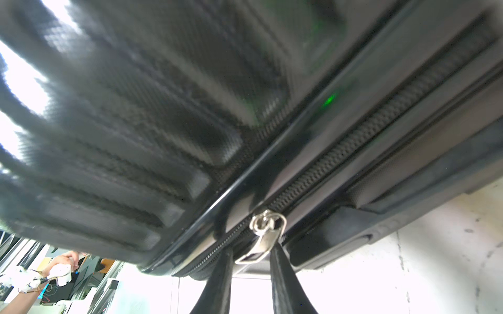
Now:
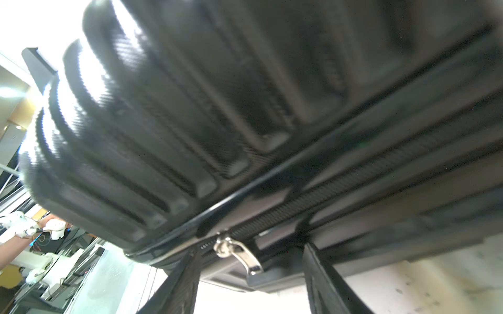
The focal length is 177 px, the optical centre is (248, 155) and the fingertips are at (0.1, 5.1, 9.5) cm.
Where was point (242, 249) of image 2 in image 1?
[283, 221]
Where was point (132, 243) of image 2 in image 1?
[146, 253]
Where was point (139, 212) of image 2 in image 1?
[148, 208]
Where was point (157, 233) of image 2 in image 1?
[174, 231]
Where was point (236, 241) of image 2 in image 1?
[276, 212]
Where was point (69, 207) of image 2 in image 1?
[53, 225]
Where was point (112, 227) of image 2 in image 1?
[117, 238]
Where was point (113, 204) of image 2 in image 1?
[112, 205]
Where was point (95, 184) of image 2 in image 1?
[83, 183]
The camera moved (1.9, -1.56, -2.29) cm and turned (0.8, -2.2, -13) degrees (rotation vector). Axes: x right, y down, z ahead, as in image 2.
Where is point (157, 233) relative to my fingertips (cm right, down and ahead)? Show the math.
In image 1: (174, 231)
Lens distortion: small, but non-square pixels can throw off triangulation
Depth by eye ≈ 10.1 cm
Right of the camera ≈ -5.3 cm
Down from the camera ≈ 4.2 cm
From the fingertips = (right, down, depth) − fingertips = (-5.3, 4.2, 10.1) − (0.1, 5.1, 9.5) = (-5.4, -0.9, 0.6) cm
Between the fingers? no
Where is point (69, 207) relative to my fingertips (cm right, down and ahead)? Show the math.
In image 1: (53, 225)
Lens distortion: small
With the camera's turn undone = (53, 225) rotated by (-0.8, 2.2, 13) degrees = (56, 182)
Disparity in y = 182 − 207 = -25 px
Pixels from centre = 182 − 155 = 27 px
Depth = (focal length × move down − pixels from centre × move ahead) ÷ disparity = (177 × (-1.56) − 27 × (-2.29)) ÷ (-25) = (-276.12 − (-61.83)) ÷ (-25) = -214.29 ÷ (-25) = 8.6 cm
Right of the camera ≈ -8.8 cm
Down from the camera ≈ 2.4 cm
From the fingertips = (right, down, depth) − fingertips = (-8.8, 2.4, 8.6) − (0.1, 5.1, 9.5) = (-8.9, -2.7, -0.9) cm
Between the fingers? no
